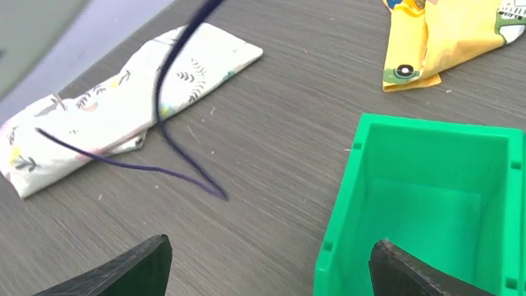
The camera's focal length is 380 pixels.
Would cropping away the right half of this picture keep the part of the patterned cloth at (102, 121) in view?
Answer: yes
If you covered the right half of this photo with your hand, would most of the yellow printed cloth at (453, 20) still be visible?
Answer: no
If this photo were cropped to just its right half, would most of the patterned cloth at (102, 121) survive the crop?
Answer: no
